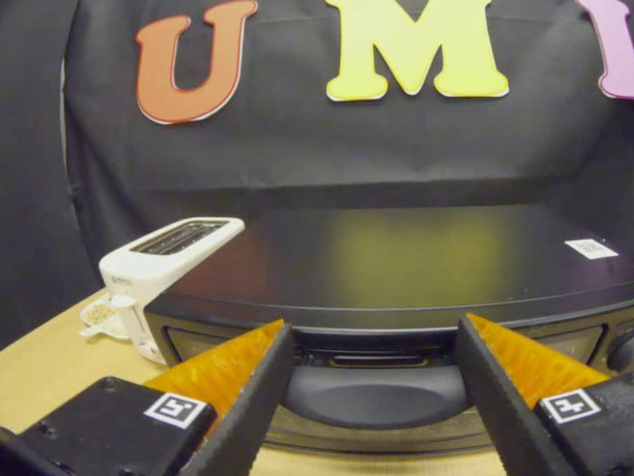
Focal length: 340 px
From where the picture was taken, the spot at pixel (224,37) is about 584 mm away.
From the viewpoint of this photo, the toaster oven at pixel (418,270) is 199 mm away.
Going straight from the toaster oven at pixel (418,270) to the spot at pixel (252,119) covers 525 mm.
Checking the spot at pixel (519,373) against the spot at pixel (172,105), the one with less depth is the spot at pixel (519,373).
The camera is separated from the spot at pixel (252,119) by 603 mm.
The segment joining the spot at pixel (136,40) and the spot at pixel (224,37) has a length of 279 mm.
The 3D distance between the spot at pixel (324,166) and the spot at pixel (172,105) comes to 374 mm.
